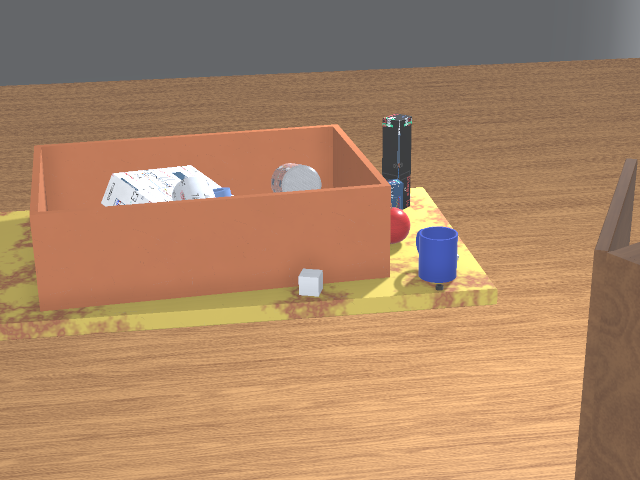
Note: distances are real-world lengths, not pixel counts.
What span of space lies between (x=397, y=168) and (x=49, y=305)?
0.76m

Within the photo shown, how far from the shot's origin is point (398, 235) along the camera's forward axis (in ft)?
6.83

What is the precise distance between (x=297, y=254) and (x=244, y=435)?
3.584 ft

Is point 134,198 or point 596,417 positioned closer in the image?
point 596,417

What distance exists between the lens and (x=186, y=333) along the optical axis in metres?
3.44

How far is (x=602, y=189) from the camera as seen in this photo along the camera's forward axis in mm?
4653

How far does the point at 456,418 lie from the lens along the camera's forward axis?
294.9 cm

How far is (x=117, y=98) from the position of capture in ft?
20.24

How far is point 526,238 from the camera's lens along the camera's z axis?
4146mm

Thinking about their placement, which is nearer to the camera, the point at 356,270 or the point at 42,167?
the point at 356,270

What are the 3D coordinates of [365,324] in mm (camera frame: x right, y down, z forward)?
(142, 264, 3482)

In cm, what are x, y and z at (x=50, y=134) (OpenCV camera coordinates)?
(-133.1, -52.1, 551.4)

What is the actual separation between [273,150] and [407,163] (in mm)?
272

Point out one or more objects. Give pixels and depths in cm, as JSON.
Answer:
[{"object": "box", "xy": [397, 151], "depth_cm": 222.7}, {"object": "mug", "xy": [437, 254], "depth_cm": 192.2}]

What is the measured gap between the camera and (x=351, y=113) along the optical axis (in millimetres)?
5821

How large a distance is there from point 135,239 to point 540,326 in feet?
6.27

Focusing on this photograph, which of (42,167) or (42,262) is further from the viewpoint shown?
(42,167)

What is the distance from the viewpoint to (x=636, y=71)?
21.780 feet
